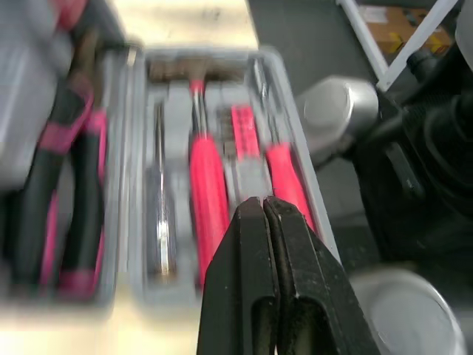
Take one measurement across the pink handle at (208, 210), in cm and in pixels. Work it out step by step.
True span: about 2.0 cm
Edge pixels: (194, 212), (227, 208)
Apparent span = sqrt((227 - 194)^2 + (212 - 208)^2) = 33 px
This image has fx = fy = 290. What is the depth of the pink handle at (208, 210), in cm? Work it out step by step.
Distance = focal length * true span / apparent span = 290 * 2.0 / 33 = 17.6 cm
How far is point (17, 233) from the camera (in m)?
0.110
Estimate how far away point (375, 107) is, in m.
0.369
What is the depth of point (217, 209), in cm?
17.4
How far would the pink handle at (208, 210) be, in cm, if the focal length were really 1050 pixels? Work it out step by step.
Distance = focal length * true span / apparent span = 1050 * 2.0 / 33 = 63.6 cm
